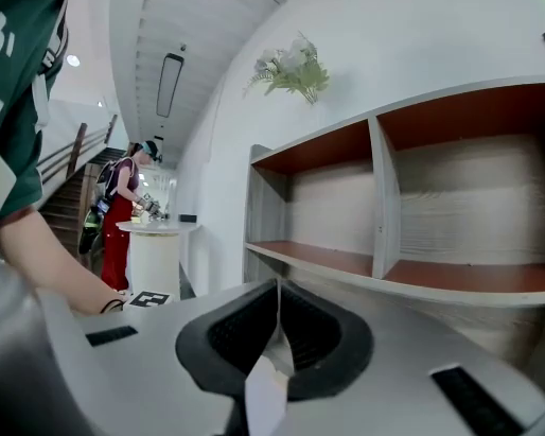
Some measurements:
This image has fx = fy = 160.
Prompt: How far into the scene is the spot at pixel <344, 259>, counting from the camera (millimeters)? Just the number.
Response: 274

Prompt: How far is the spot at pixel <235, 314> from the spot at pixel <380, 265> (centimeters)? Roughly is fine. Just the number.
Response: 19

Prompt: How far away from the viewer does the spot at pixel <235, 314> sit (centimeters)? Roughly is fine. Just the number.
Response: 7

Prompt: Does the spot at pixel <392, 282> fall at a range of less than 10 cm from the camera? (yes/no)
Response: no

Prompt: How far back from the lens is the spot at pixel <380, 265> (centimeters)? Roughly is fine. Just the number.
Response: 18

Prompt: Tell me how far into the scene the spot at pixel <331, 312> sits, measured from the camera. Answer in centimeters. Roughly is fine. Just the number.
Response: 7

